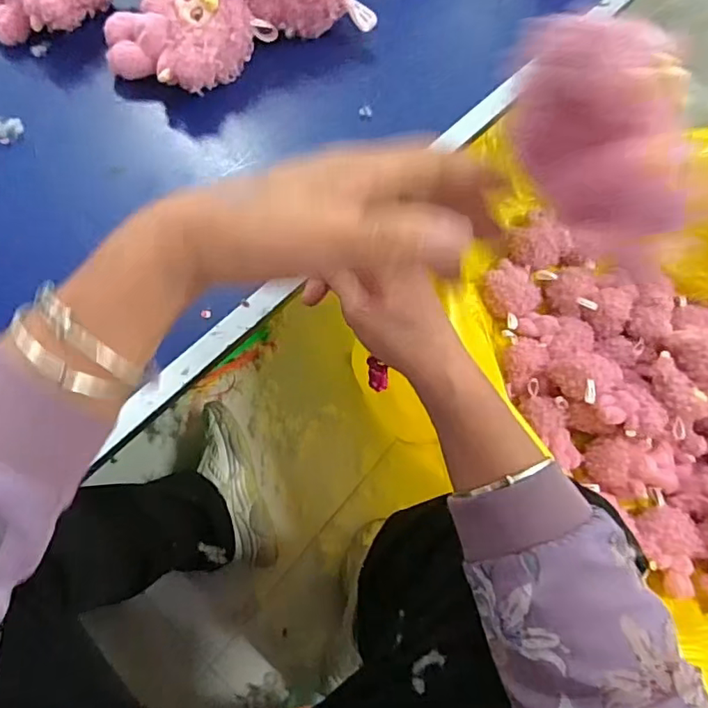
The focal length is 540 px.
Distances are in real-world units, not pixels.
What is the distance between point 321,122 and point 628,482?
30.08 inches

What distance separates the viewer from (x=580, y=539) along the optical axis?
13.45 inches

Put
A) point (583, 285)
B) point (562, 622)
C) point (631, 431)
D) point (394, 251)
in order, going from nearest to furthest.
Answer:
point (394, 251) < point (562, 622) < point (631, 431) < point (583, 285)

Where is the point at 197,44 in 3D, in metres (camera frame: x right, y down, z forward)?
(-0.132, -0.255, 0.426)

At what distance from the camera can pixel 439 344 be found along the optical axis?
0.356 m

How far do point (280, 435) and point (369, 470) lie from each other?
0.160 m

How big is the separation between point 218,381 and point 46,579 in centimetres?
43.8

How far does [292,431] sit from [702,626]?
1.932 ft

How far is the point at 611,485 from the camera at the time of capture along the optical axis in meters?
0.945

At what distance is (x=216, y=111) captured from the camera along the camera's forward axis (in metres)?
0.470

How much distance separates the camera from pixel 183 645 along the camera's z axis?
30.98 inches

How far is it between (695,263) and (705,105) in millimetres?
325

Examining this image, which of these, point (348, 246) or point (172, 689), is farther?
point (172, 689)

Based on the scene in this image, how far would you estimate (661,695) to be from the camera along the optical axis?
0.324m

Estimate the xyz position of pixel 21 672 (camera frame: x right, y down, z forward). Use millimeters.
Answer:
(-326, 310, 491)

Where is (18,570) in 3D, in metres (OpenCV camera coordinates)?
(-0.159, 0.102, 0.236)

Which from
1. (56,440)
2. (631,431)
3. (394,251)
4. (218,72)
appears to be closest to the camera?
(394,251)

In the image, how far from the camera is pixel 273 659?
805mm

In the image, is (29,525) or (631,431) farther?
(631,431)

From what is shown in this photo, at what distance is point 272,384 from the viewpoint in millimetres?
937

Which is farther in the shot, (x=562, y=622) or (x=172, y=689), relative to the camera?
(x=172, y=689)

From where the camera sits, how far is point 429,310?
35.3cm

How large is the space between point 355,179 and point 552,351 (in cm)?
82.7
